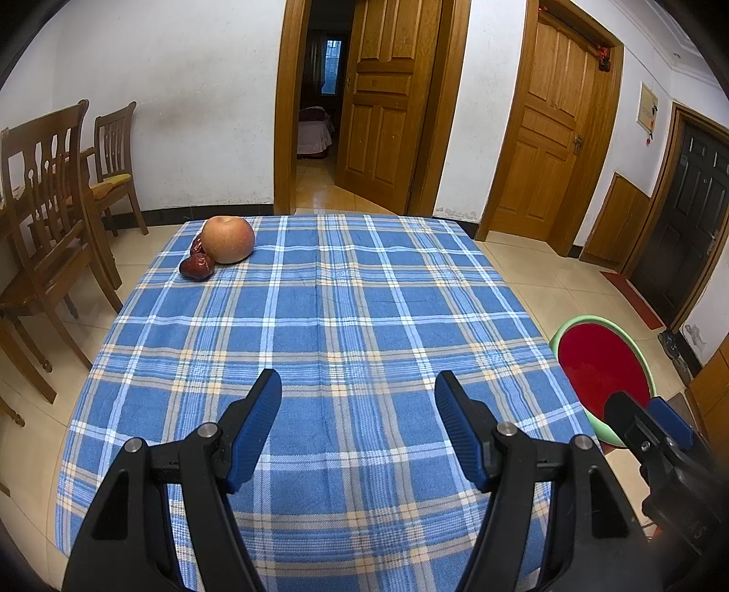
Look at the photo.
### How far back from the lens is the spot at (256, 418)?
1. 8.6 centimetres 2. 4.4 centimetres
1

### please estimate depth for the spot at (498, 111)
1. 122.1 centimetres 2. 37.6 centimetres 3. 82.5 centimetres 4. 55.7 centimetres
1

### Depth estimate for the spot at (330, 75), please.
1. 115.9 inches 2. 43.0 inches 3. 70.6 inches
1

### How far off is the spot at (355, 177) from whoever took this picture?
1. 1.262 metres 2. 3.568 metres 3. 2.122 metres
3

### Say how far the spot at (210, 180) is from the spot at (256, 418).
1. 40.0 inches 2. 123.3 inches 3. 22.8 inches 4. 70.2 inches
4

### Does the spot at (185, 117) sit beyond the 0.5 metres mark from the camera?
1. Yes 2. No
1

